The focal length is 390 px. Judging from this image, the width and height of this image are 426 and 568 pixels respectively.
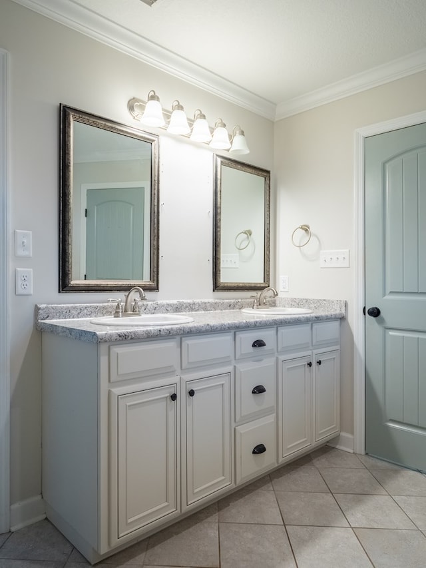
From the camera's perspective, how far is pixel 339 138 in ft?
8.53

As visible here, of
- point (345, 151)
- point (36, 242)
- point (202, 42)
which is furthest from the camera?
point (345, 151)

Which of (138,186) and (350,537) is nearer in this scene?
(350,537)

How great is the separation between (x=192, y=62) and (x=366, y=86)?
1092mm

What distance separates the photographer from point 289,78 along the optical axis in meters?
2.50

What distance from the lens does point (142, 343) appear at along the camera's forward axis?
1521 millimetres

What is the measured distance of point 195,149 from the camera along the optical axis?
7.97 feet

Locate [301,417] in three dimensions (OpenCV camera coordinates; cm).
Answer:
(50, 76, 224)

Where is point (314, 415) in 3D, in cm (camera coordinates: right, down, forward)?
(60, 78, 232)

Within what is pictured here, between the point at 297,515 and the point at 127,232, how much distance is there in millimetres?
1601

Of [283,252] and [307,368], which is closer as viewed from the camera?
[307,368]

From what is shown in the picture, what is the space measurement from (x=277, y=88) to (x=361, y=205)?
969 mm

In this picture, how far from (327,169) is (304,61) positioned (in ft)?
2.22

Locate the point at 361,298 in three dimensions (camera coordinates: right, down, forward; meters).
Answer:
(0.93, 0.09, 2.47)

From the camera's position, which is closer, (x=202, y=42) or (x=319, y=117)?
(x=202, y=42)

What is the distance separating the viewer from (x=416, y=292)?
2248 mm

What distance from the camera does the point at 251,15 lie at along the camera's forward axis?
191cm

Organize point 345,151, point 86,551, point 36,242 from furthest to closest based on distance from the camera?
point 345,151 → point 36,242 → point 86,551

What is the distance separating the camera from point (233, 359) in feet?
6.16

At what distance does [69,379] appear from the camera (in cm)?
157

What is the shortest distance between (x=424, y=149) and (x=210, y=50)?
4.35 feet

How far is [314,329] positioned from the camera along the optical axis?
234cm

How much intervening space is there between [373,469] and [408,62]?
2.33m
